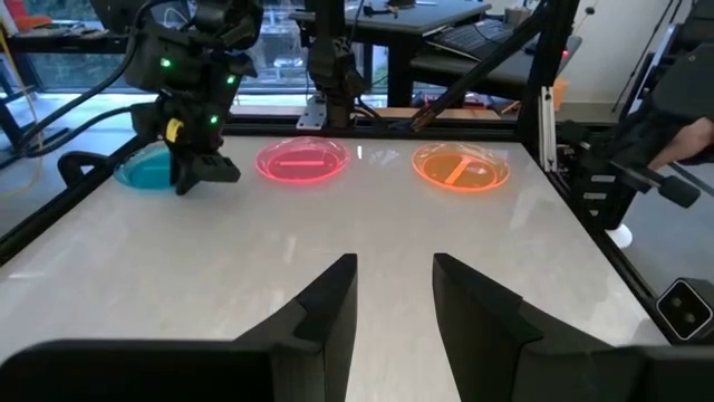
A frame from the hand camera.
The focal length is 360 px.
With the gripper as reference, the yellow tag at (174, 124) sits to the left.
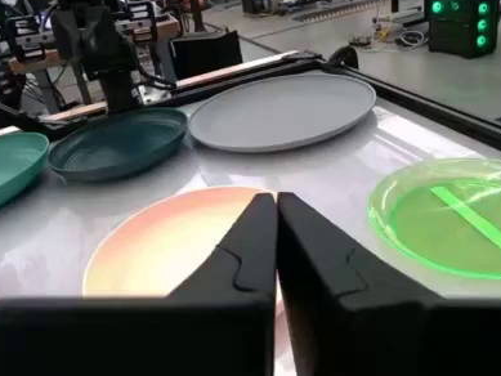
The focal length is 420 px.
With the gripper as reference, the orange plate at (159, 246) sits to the left.
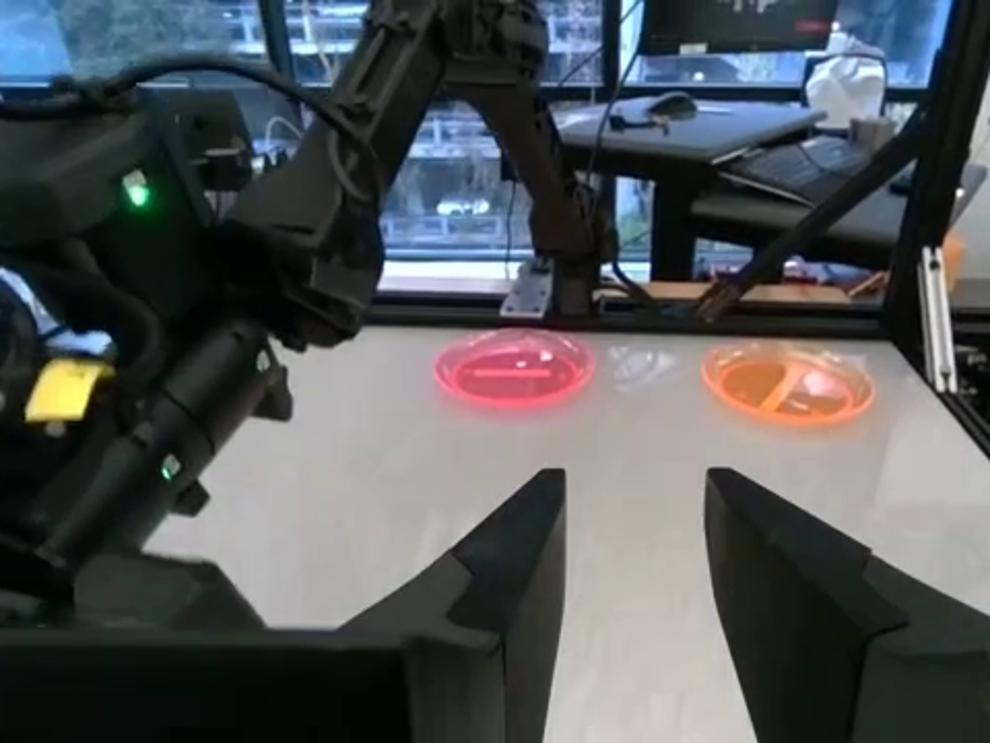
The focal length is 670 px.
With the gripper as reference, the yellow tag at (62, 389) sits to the left.
